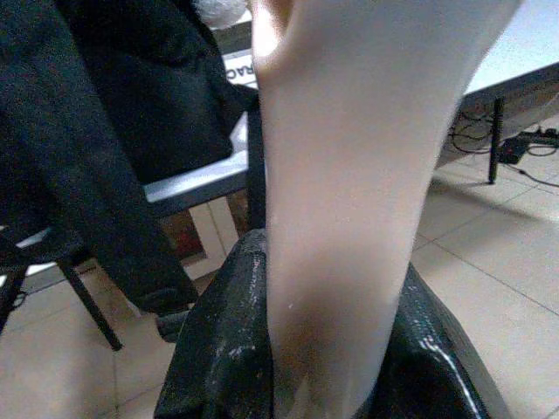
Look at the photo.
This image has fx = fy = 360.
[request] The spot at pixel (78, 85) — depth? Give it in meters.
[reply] It's 0.198 m away.
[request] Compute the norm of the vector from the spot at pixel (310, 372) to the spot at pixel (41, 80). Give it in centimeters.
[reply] Estimated: 21.0 cm.
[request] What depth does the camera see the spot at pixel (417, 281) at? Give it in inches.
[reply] 2.6 in, roughly.
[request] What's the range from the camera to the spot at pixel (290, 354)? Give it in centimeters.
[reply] 6.1 cm from the camera.
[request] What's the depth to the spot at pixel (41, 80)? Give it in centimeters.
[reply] The spot at pixel (41, 80) sits about 19.0 cm away.
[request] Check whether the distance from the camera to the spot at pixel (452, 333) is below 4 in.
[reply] Yes.
